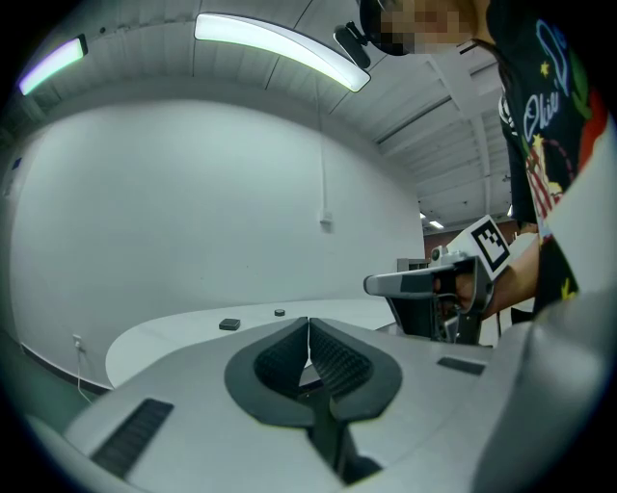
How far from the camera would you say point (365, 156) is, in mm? Approx. 1482 millimetres
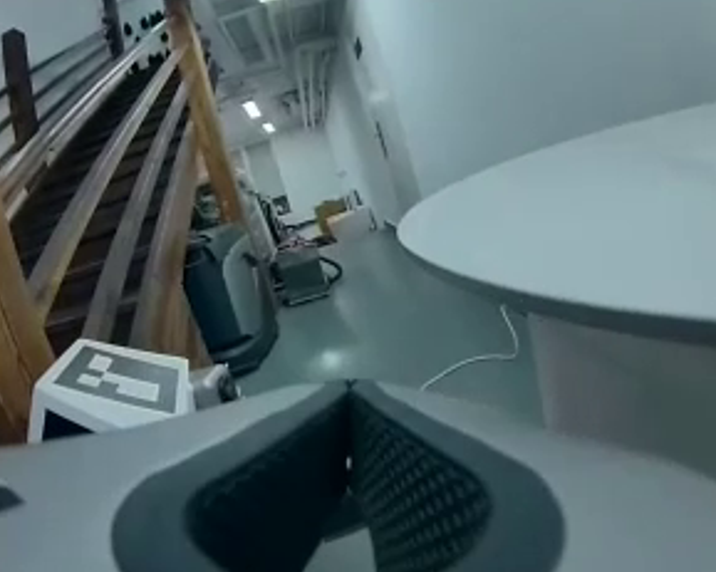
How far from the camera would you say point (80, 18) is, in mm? Approx. 3302 millimetres
